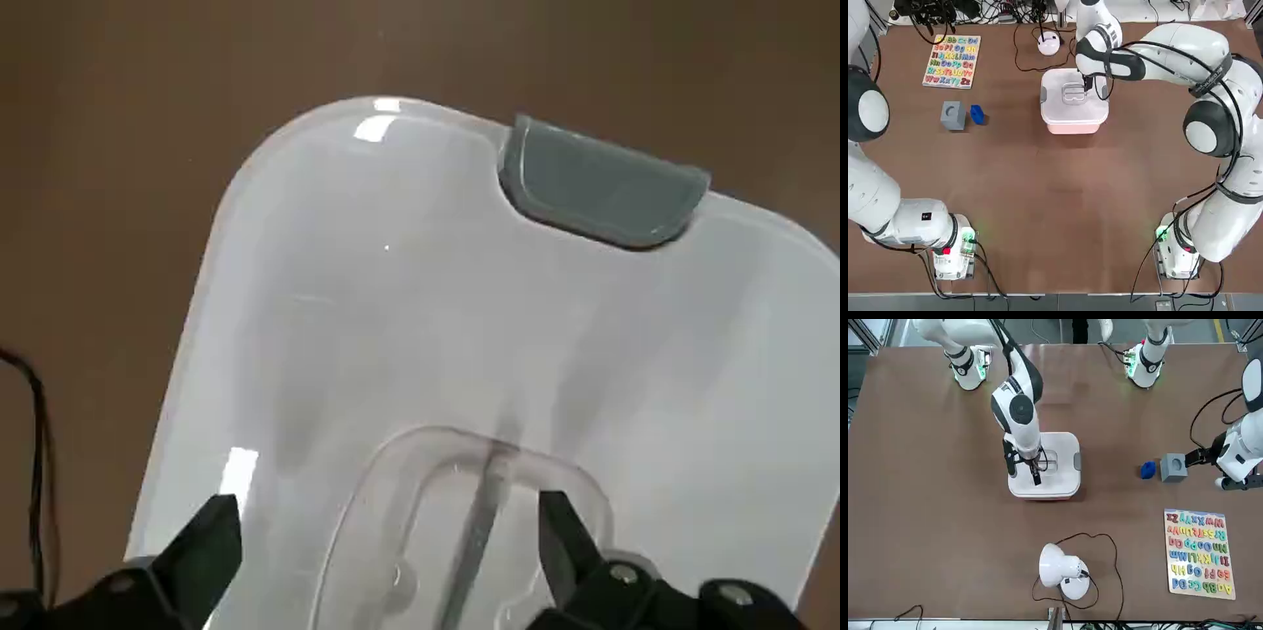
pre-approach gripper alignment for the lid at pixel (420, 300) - right by 0in, up by 2in
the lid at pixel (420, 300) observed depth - 7in
